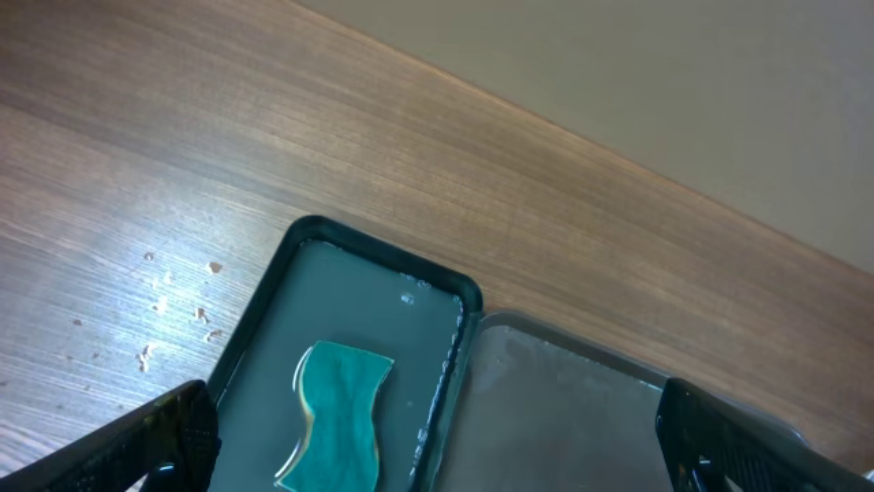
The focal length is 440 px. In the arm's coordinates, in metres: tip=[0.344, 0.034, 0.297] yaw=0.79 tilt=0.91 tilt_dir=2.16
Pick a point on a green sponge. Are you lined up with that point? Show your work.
Green sponge: at (342, 373)
Going straight down, the gripper lands at: (345, 434)
Error right in the picture ≈ -0.007 m
Error up in the picture ≈ 0.045 m
Picture right, in the arm's axes = (cos(yaw), sin(yaw)) = (cos(0.79), sin(0.79)) = (0.704, 0.710)
Picture up, in the arm's axes = (-sin(yaw), cos(yaw)) = (-0.710, 0.704)
Move = error right × picture right + error up × picture up = -0.007 × (0.704, 0.710) + 0.045 × (-0.710, 0.704) = (-0.037, 0.027) m
Target = tip + move = (0.344, 0.034) + (-0.037, 0.027) = (0.307, 0.061) m
Length of the move = √((-0.037)² + 0.027²) = 0.046 m
Lined up (within 0.02 m)? 0.046 ≥ 0.02, so no
